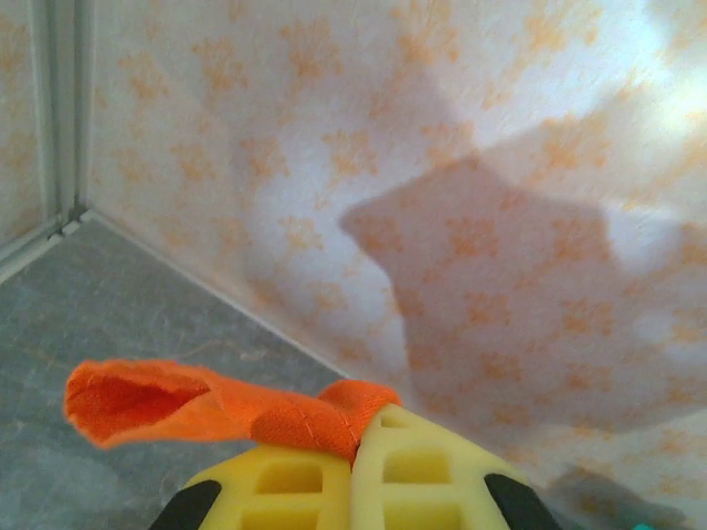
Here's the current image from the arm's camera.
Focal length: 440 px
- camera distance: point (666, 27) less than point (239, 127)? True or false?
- true
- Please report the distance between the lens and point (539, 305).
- About 44.3 cm.
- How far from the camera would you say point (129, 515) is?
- I'd say 40.9 cm.
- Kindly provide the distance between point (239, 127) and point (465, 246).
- 25.4 cm
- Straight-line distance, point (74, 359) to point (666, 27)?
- I get 58.7 cm.
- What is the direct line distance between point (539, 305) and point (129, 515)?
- They're about 45.0 cm apart.
